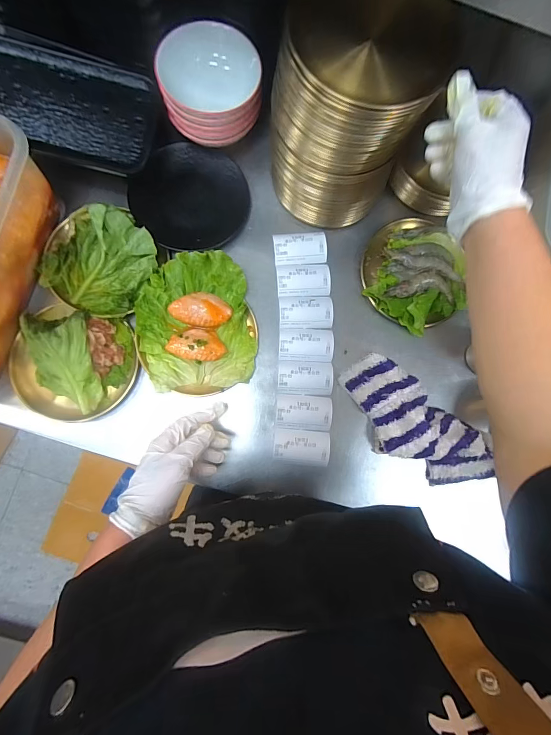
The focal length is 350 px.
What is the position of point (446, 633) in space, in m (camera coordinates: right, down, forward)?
(0.082, 0.127, 0.168)

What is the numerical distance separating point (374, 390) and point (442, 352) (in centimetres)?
12.3

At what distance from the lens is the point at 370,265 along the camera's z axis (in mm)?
538

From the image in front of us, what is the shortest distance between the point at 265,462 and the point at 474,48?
2.401 ft

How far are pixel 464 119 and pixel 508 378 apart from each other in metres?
0.23

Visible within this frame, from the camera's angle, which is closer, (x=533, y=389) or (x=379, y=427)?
(x=533, y=389)

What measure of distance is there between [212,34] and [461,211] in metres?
0.40

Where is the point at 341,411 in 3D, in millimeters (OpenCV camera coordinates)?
(96, 63, 511)

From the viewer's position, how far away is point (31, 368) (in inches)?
18.88

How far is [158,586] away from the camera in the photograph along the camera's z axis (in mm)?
213

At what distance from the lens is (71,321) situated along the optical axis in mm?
456

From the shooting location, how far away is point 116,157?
45.9cm

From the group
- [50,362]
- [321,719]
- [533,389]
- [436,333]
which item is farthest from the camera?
[436,333]

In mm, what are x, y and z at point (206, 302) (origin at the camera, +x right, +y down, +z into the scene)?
(-97, -91, 489)

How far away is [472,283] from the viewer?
32.2 centimetres

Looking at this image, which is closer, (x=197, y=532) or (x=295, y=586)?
(x=295, y=586)

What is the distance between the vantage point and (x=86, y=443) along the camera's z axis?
0.52 meters

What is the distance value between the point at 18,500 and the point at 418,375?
138.4cm

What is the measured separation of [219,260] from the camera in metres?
0.48

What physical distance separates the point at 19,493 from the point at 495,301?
1.50 m

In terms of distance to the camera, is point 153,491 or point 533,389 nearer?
point 533,389

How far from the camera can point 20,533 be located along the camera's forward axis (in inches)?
47.92

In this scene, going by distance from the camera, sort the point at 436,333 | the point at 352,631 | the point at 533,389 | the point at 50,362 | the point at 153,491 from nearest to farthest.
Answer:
the point at 352,631
the point at 533,389
the point at 153,491
the point at 50,362
the point at 436,333
